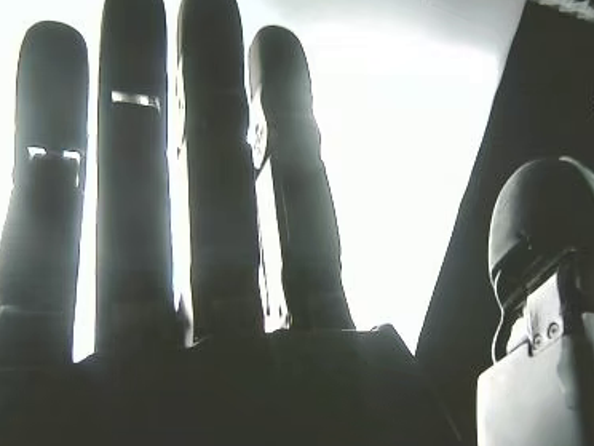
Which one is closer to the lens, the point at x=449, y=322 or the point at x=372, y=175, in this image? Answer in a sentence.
The point at x=372, y=175 is closest.
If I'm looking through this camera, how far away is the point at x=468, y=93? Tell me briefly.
Maybe 455 mm.
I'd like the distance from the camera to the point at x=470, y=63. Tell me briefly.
Around 446 mm.
